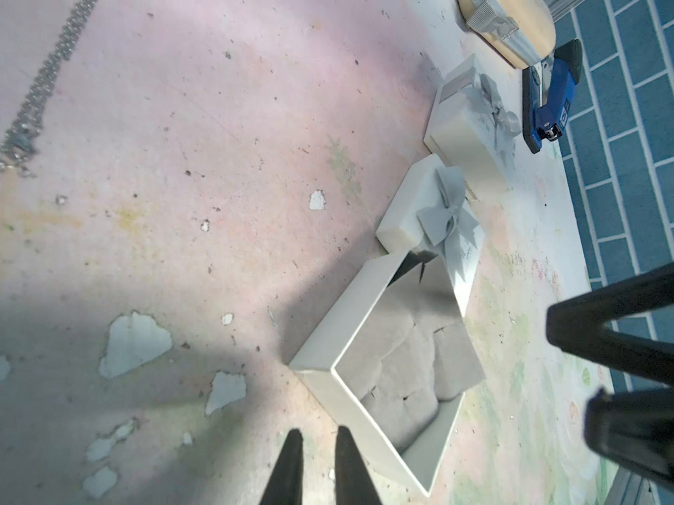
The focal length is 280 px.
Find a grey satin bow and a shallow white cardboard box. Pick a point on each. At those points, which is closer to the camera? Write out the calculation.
Grey satin bow: pixel (488, 104), depth ≈ 21.4 cm
Shallow white cardboard box: pixel (399, 232), depth ≈ 15.3 cm
Comparison: 15.3 < 21.4
Answer: shallow white cardboard box
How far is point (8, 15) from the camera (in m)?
0.09
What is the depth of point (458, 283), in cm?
17.2
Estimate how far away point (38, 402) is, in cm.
7.7
